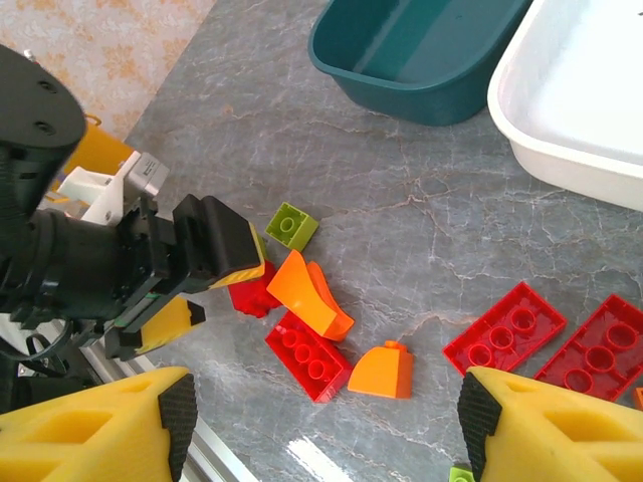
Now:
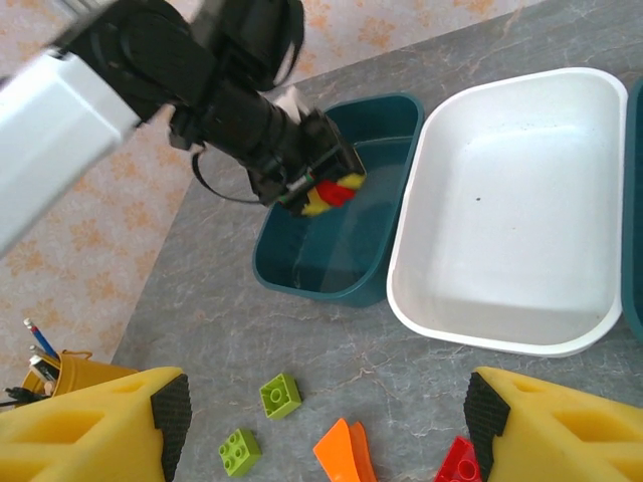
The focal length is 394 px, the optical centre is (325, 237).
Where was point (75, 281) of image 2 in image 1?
[92, 45]
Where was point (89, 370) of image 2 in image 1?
[96, 135]
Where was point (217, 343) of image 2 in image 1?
[241, 143]
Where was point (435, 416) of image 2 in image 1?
[491, 261]
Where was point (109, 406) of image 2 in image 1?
on the gripper
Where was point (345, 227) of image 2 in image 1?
[432, 31]
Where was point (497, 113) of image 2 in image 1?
out of view
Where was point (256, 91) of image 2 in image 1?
out of view
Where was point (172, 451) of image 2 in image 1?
on the gripper
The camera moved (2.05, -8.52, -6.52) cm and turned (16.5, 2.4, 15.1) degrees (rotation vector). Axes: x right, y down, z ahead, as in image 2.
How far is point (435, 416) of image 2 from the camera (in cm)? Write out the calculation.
Same point in image 1: (491, 261)
Lens distortion: small
Without the rotation = (491, 261) rotated by (-16.5, -2.4, -15.1) degrees = (494, 333)
Disparity in y = 333 - 416 = -83 px
Pixels from centre = 333 - 237 = 96 px
Depth = (focal length * move down - pixels from centre * move ahead) / disparity = (394 * (-8.52) - 96 * (-6.52)) / (-83) = (-3356.88 - (-625.92)) / (-83) = -2730.96 / (-83) = 32.9 cm
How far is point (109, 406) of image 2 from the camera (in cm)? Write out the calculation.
Same point in image 1: it moves with the camera, so can't triangulate
Depth by eye ~ 7.0 cm
